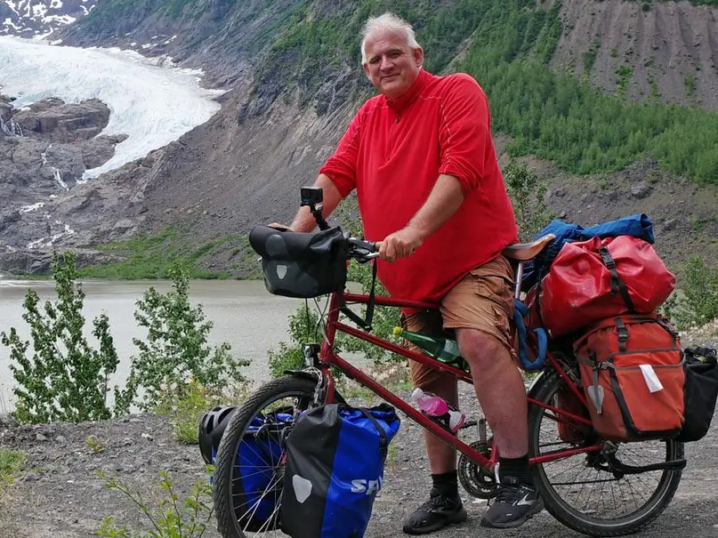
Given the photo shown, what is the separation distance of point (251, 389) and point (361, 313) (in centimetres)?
806

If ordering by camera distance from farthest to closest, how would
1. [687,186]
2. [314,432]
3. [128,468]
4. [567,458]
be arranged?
[687,186], [128,468], [567,458], [314,432]

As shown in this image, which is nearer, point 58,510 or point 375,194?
point 375,194

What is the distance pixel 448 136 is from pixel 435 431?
1.27 meters

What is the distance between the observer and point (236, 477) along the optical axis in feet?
12.1

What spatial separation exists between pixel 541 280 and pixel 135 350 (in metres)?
20.1

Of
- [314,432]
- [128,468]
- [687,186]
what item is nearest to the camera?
[314,432]

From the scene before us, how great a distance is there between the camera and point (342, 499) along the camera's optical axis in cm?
365

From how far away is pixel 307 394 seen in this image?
12.5 ft

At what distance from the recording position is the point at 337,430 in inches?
145

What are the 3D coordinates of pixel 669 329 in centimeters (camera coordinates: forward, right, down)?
(426, 134, 26)

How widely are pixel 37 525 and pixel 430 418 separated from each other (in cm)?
231

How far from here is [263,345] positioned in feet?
78.3

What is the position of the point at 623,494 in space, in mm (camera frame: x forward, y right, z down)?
(4419, 1185, 1026)

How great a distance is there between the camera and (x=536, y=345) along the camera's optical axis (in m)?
4.15

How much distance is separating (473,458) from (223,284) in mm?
71720

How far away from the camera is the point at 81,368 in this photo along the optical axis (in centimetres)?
1106

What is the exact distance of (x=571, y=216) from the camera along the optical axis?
2682 inches

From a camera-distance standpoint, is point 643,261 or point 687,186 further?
point 687,186

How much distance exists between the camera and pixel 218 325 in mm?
30880

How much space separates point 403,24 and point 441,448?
6.32 ft

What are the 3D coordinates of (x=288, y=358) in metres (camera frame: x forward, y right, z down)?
(13.07, -1.00, 1.28)

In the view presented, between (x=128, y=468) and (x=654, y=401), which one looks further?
(x=128, y=468)
